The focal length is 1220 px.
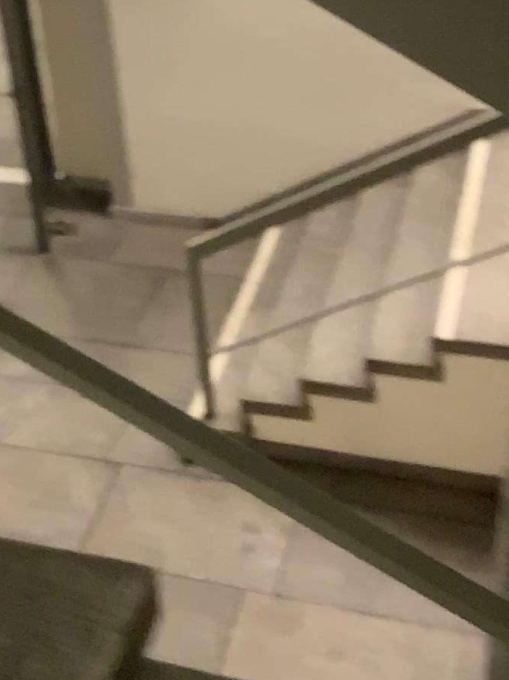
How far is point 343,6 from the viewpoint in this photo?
0.85 m

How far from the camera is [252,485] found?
1.20m

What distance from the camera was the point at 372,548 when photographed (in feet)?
3.86

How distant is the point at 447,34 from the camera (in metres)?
0.83
